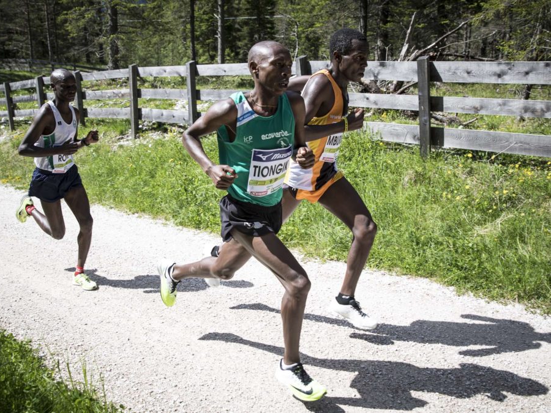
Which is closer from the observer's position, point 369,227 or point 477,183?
point 369,227

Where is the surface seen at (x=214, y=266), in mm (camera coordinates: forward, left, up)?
(3560, 426, -420)

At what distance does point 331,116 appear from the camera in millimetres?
3848

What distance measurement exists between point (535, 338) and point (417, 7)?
25.5 meters

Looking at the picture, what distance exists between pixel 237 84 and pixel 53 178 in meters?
22.8

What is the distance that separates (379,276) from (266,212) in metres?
2.18

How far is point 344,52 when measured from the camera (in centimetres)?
371

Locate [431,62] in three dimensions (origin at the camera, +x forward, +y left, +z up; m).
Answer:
(7.40, -2.29, 2.11)

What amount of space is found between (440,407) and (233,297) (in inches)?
87.7

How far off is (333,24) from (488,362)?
2663 cm

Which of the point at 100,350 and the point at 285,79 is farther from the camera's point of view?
the point at 100,350

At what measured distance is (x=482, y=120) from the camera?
34.8ft

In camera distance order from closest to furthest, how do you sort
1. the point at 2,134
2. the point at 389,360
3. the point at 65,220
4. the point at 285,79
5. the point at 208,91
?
the point at 285,79 < the point at 389,360 < the point at 65,220 < the point at 208,91 < the point at 2,134

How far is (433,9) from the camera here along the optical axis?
25.2 metres

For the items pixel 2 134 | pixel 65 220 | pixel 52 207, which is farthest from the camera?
pixel 2 134

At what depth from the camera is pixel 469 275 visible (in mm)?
4714

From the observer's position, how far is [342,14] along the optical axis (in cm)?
2712

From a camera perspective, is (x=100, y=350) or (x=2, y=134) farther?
(x=2, y=134)

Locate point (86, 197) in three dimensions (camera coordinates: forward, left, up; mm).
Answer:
(5366, 1988, 90)

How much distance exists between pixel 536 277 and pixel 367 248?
1.66 meters

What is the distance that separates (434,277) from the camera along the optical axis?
16.2 ft

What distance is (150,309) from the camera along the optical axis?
175 inches

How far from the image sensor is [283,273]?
9.90 ft
